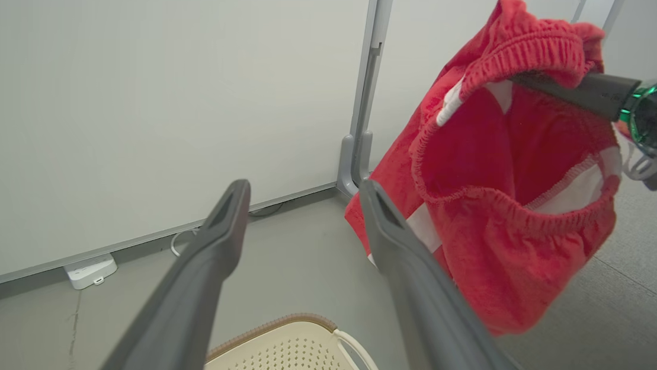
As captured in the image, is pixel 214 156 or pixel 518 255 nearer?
pixel 518 255

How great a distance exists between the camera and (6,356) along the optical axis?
0.485 m

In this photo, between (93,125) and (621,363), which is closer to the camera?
(621,363)

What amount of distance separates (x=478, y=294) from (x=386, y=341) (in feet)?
1.542

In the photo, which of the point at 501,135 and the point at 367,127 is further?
the point at 367,127

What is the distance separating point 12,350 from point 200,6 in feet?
2.432

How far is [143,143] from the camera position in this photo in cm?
56.8

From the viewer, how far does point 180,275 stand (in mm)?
68

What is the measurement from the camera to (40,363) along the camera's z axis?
1.605 ft

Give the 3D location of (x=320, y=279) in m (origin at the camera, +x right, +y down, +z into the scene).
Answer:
(-0.020, 0.234, 0.733)

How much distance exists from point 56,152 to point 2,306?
38.1 centimetres

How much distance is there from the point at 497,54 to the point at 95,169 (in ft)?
2.224

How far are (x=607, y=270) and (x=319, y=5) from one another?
684 mm

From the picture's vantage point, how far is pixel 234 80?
2.000 ft

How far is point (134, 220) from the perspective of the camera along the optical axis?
64.0 centimetres

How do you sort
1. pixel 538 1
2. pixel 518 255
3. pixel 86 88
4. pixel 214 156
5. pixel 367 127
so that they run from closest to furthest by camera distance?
pixel 518 255
pixel 86 88
pixel 214 156
pixel 367 127
pixel 538 1

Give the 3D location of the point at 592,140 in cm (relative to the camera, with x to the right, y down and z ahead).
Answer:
(16.5, -2.8, 18.1)

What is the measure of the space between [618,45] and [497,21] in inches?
53.17

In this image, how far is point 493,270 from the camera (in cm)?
21.0

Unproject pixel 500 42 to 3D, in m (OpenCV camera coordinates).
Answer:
(0.088, -0.073, 0.146)

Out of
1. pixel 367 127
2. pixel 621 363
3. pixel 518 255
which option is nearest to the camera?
pixel 518 255

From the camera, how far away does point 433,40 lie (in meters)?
0.873

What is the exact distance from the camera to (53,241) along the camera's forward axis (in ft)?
1.843
